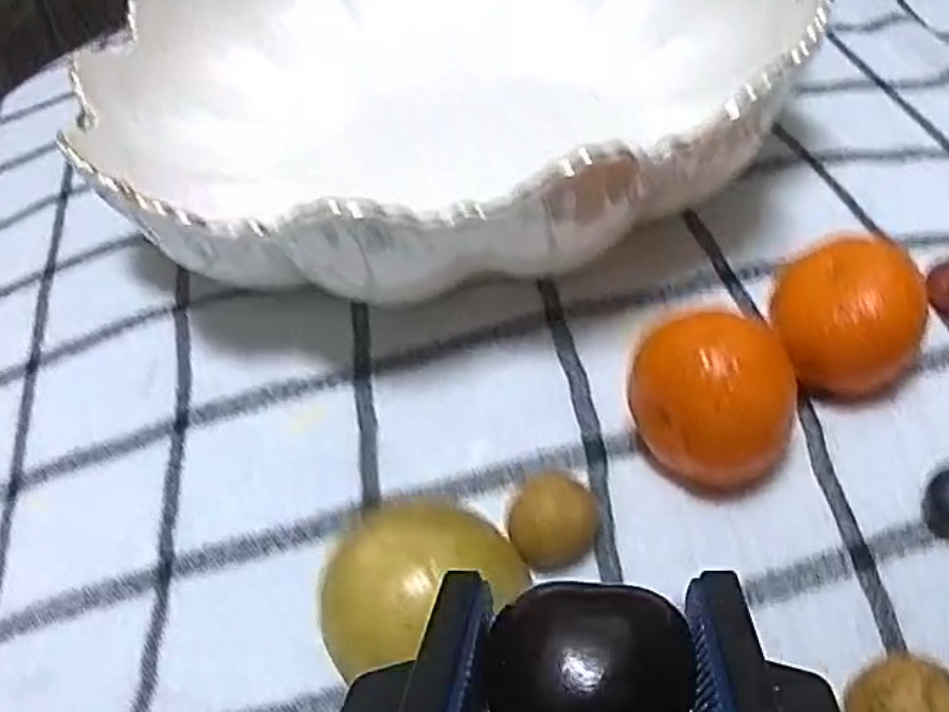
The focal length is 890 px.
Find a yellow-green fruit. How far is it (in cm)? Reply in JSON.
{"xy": [385, 572], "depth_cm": 17.1}
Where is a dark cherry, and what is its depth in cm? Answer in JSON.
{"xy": [585, 669], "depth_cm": 10.7}
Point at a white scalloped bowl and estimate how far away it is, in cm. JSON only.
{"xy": [401, 97], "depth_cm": 36.6}
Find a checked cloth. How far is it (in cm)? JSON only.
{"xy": [97, 469], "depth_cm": 24.3}
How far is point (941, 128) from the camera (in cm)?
33.4
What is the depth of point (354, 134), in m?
0.346
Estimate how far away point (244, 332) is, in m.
0.279
